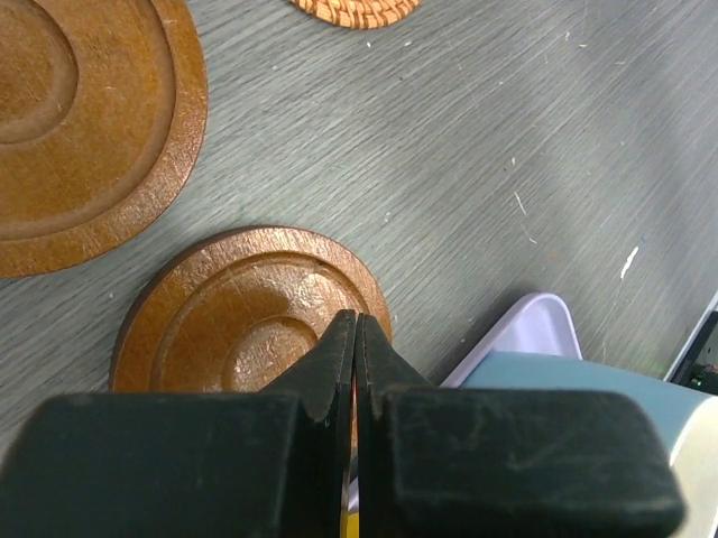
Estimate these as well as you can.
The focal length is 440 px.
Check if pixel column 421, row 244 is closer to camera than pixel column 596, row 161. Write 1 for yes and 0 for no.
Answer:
1
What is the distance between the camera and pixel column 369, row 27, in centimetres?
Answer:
17.4 cm
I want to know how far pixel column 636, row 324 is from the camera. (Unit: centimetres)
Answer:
36.1 cm
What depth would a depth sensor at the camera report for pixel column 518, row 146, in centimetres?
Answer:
24.4 cm
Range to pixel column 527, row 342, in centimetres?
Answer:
26.7 cm
